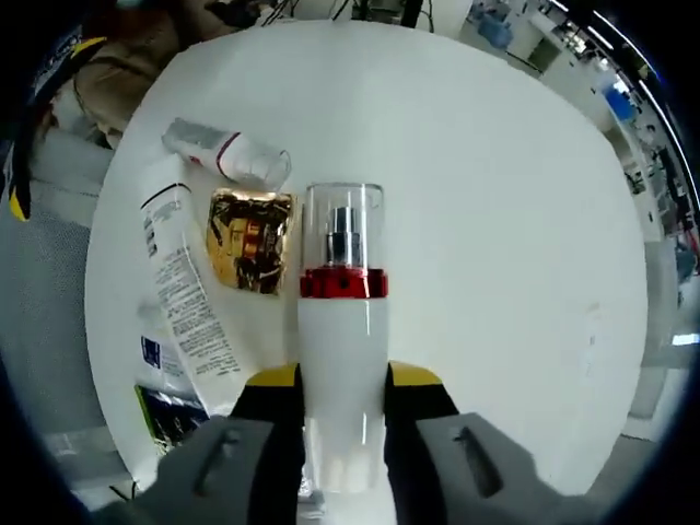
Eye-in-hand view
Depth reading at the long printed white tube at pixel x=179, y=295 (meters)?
0.110 metres
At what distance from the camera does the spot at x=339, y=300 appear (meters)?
0.088 metres
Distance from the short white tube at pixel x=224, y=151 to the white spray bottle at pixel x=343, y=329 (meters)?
0.129 metres
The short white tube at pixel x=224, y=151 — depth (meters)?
0.121 metres
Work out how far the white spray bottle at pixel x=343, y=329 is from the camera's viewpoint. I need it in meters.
0.086 metres
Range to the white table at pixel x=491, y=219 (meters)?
0.156 metres
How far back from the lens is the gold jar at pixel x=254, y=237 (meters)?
0.136 metres
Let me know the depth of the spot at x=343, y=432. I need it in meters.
0.081 metres
